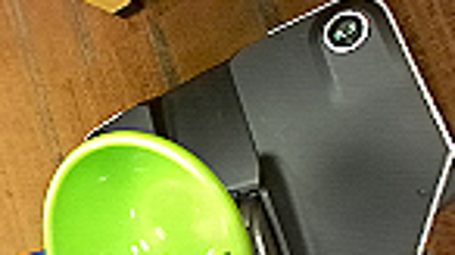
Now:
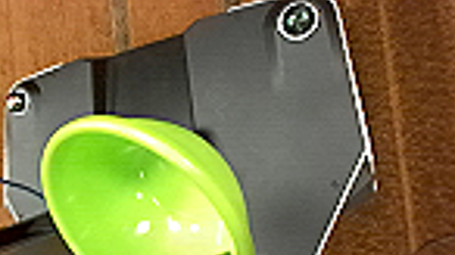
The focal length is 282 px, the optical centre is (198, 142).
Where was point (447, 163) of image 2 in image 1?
out of view
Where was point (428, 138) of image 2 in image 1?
out of view
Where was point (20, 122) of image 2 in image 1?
hidden
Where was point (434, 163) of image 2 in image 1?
out of view
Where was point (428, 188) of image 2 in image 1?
out of view
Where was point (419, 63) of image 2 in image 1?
out of view
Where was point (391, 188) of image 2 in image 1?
out of view
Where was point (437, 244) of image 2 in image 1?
out of view
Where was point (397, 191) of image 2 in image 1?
out of view
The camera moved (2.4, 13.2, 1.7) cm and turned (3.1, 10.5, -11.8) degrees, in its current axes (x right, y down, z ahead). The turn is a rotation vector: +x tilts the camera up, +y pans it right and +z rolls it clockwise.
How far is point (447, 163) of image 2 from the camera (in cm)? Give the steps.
Same point in image 1: out of view, so can't triangulate
Depth ≈ 55.2 cm
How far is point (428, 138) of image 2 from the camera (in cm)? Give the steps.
Same point in image 1: out of view, so can't triangulate
Depth ≈ 56.2 cm
